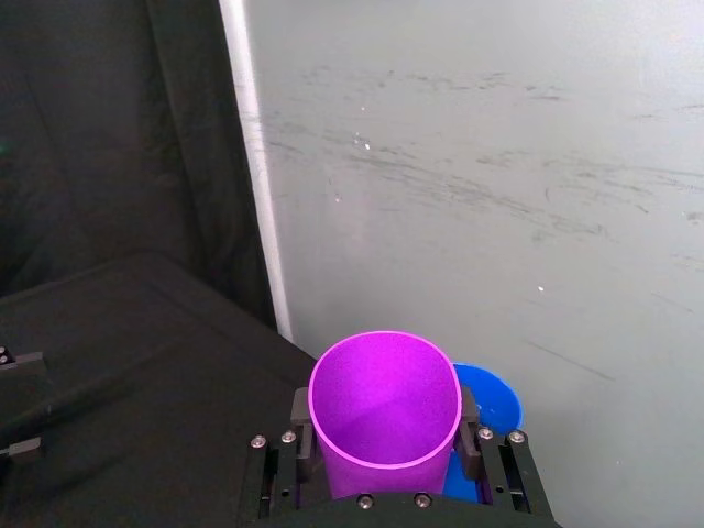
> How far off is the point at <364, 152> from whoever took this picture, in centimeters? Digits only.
72.3
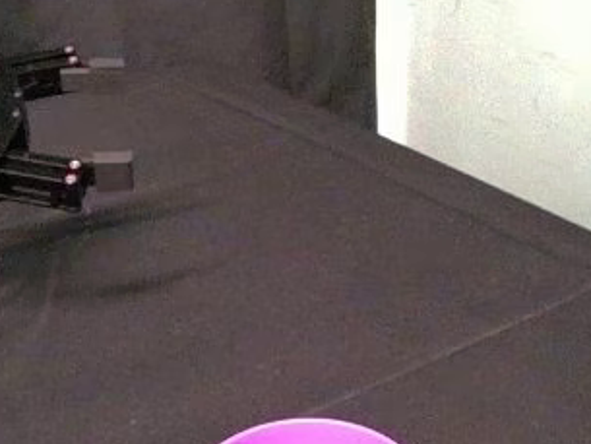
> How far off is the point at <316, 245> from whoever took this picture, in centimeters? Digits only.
47.8
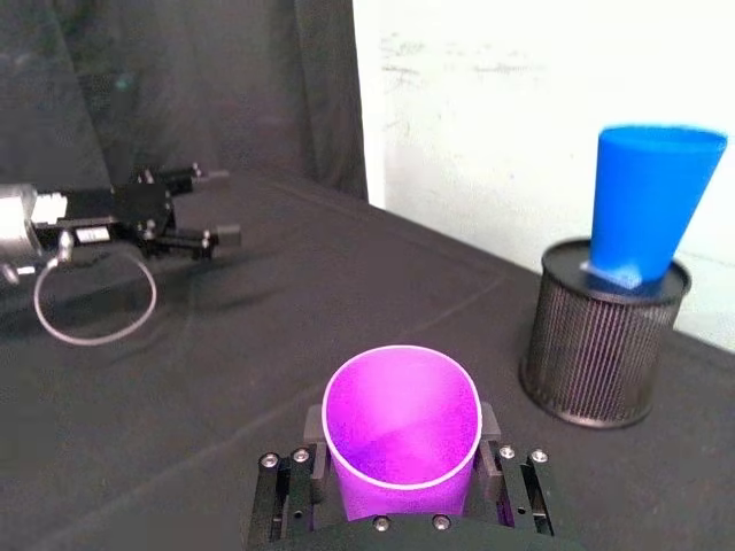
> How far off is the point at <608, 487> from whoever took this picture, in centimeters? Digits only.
25.5
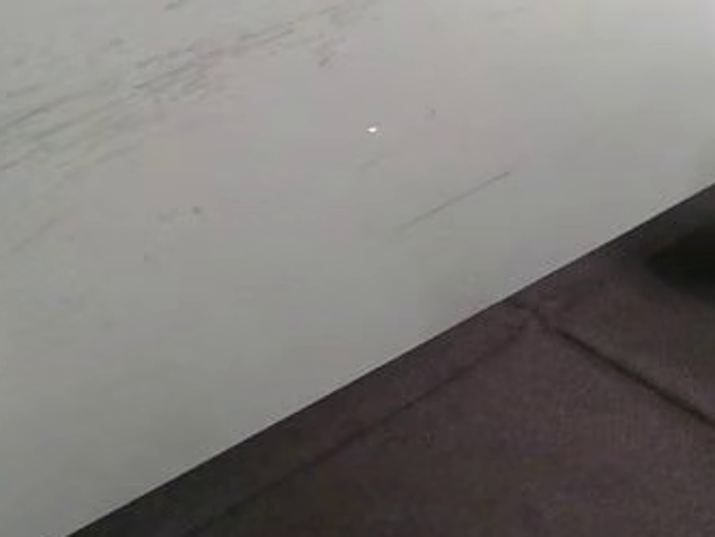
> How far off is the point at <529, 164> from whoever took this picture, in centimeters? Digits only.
75.0
